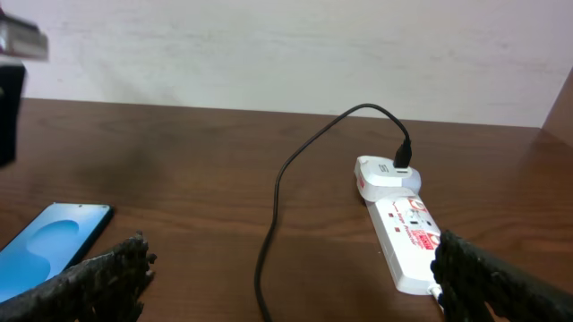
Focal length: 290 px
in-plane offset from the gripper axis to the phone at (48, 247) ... 23.6 cm to the left, 12.8 cm down
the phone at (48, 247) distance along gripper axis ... 15.1 cm
